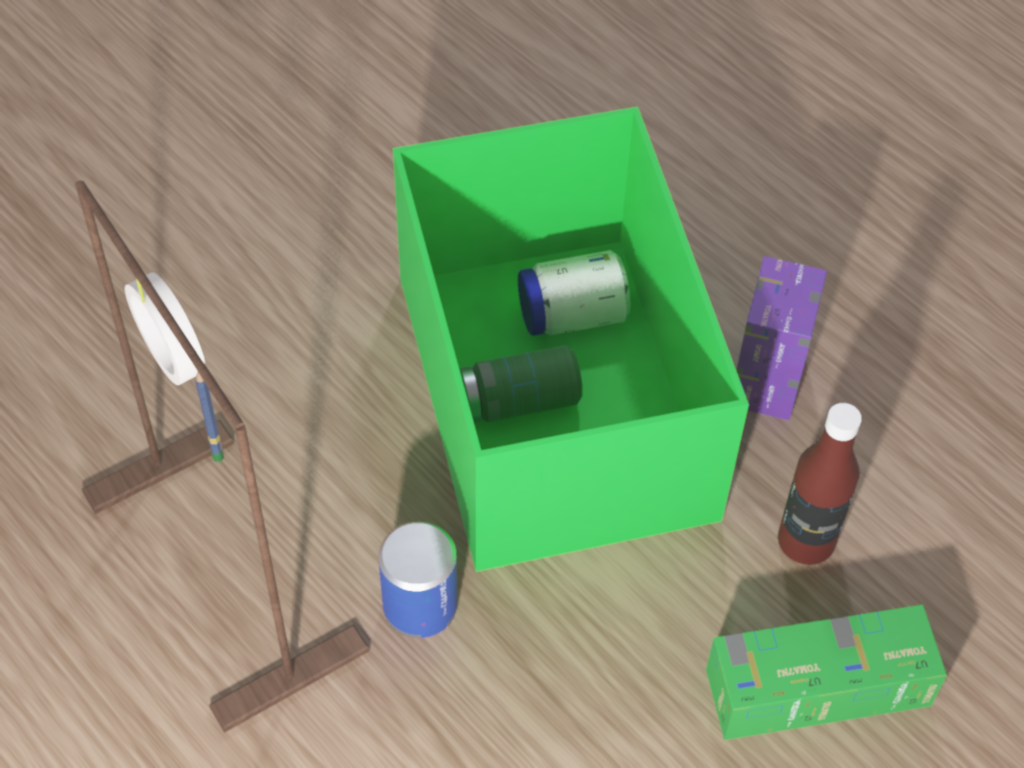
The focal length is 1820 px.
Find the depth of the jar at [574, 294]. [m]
Measured from the camera, the jar at [574, 294] is 1.9m away.
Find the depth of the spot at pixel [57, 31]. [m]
Measured from the camera, the spot at pixel [57, 31] is 2.2m away.
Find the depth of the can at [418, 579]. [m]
Measured from the camera, the can at [418, 579] is 1.7m away.
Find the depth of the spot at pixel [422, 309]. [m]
Measured from the camera, the spot at pixel [422, 309] is 1.9m away.
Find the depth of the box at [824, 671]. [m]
Measured from the camera, the box at [824, 671] is 1.7m away.
